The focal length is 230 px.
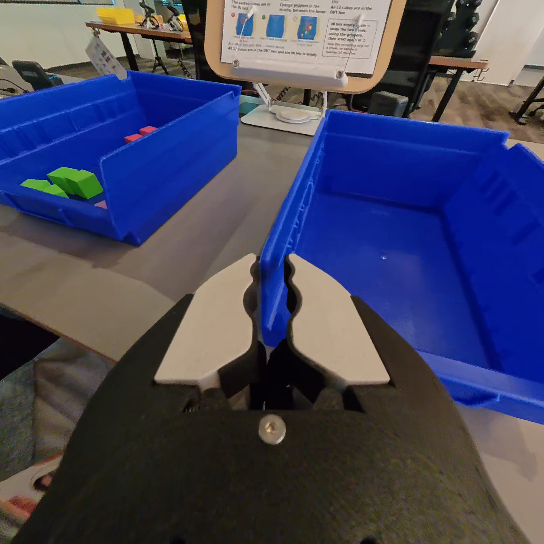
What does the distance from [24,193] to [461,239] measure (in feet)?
1.61

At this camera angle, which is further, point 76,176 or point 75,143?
point 75,143

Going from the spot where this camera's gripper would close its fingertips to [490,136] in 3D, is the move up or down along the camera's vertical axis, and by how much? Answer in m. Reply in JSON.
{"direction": "up", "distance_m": 0.145}

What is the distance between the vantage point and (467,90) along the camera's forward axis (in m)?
4.04

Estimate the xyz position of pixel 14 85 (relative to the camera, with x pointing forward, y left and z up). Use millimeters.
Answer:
(744, 840, 609)

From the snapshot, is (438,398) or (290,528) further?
(438,398)

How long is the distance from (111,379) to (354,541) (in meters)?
0.07

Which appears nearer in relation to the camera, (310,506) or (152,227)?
(310,506)

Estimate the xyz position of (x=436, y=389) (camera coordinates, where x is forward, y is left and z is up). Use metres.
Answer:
(0.062, -0.045, -0.032)

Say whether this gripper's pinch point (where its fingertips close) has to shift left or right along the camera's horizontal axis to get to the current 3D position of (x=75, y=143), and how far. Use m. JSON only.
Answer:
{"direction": "left", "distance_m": 0.298}

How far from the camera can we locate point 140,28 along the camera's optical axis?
2.21m

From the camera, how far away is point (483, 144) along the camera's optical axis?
0.875 ft

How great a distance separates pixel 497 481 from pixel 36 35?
6294mm

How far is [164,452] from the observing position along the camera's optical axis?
4.6cm

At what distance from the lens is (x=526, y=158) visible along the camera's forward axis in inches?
8.61

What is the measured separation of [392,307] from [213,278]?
18.9 centimetres

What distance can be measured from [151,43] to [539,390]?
6.93 metres

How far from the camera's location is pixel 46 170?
1.048ft

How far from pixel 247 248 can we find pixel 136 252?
0.12 metres

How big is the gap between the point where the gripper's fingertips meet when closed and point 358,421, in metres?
0.10

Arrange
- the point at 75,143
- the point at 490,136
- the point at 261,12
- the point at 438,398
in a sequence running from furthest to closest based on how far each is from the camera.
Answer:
the point at 261,12, the point at 75,143, the point at 490,136, the point at 438,398

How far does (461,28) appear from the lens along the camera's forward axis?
5.318 feet

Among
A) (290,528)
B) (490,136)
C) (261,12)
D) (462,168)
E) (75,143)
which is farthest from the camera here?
(261,12)

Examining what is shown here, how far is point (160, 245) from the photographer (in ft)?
0.87

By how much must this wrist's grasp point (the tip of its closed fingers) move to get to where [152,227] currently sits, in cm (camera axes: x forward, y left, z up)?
(12.8, 14.3, 4.5)

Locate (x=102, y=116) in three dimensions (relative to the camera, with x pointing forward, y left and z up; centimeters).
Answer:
(37.5, 27.8, 25.6)

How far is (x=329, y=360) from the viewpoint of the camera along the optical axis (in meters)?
0.07
